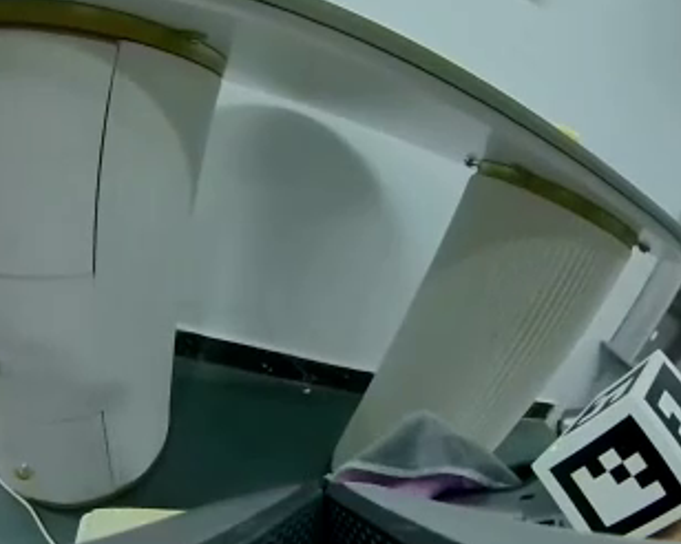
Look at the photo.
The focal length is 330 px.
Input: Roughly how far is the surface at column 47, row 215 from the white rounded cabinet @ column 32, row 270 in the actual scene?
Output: around 6.0 centimeters
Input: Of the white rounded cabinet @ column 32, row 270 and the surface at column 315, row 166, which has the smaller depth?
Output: the white rounded cabinet @ column 32, row 270
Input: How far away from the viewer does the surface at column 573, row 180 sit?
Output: around 33.3 centimeters
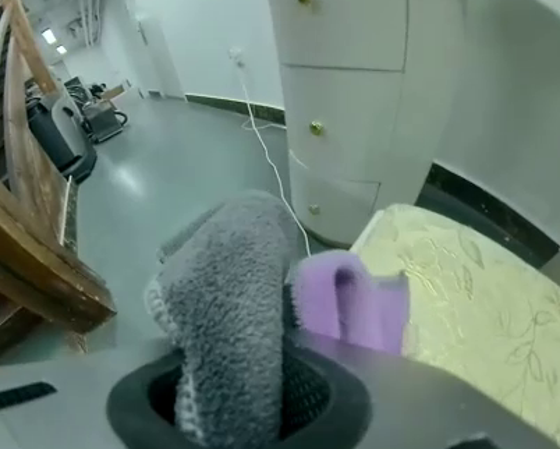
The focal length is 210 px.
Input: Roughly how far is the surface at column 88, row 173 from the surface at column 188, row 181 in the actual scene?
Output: around 107.1 centimeters
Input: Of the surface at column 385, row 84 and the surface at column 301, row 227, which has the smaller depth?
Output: the surface at column 385, row 84
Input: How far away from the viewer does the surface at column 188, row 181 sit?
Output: around 97.6 centimeters
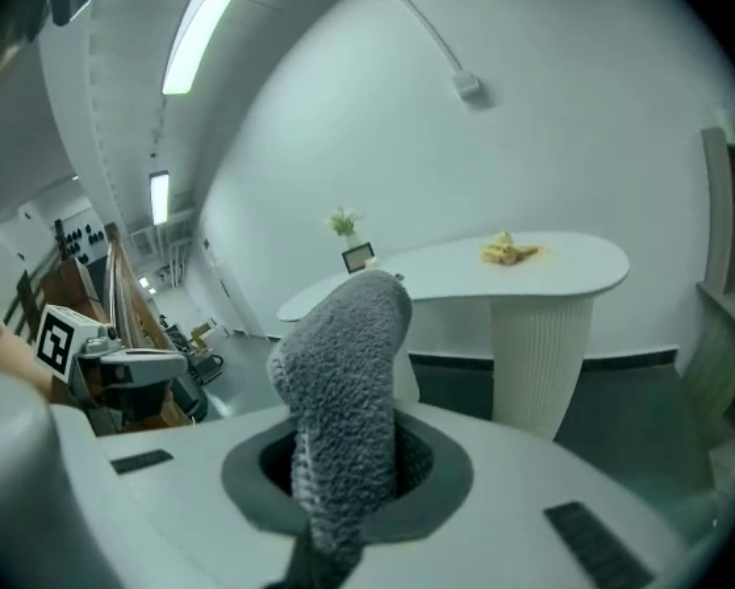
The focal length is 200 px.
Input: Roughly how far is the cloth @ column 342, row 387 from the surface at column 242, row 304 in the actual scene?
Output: around 329.5 centimeters
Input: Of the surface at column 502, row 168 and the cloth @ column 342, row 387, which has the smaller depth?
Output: the cloth @ column 342, row 387
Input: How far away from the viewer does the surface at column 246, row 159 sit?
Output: around 128.5 centimeters
